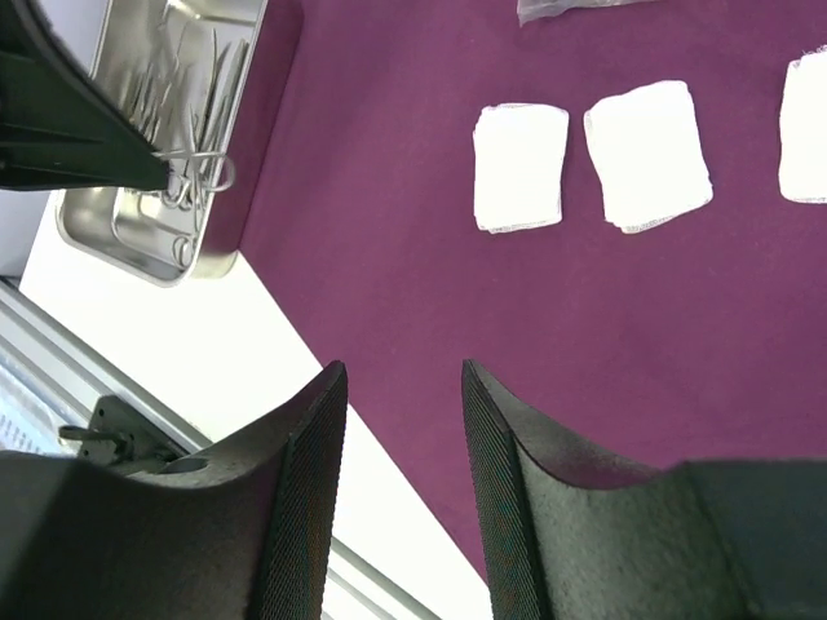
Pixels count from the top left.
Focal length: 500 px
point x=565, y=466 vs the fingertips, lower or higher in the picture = lower
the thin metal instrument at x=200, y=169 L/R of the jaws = left
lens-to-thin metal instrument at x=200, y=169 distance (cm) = 39.0
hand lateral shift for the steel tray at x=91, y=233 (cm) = left by 26.1
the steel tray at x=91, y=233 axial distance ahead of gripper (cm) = 23.2
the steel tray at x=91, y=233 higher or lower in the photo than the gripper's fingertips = higher
